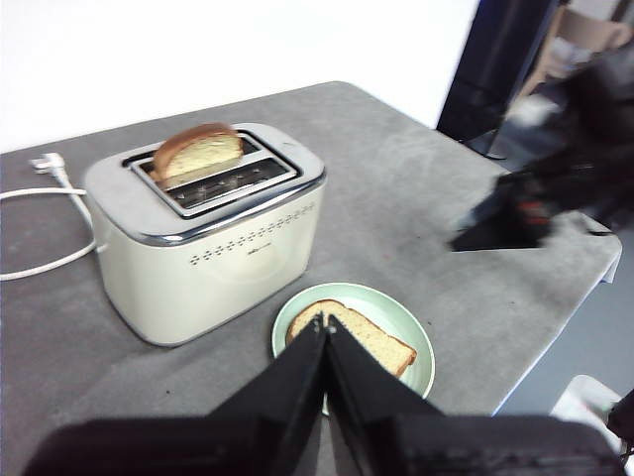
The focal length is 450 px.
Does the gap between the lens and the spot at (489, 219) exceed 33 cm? yes
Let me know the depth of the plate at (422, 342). The plate at (422, 342) sits about 57.1 cm away.
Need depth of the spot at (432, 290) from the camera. Looks like 67.8 cm.
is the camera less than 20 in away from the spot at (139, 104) no
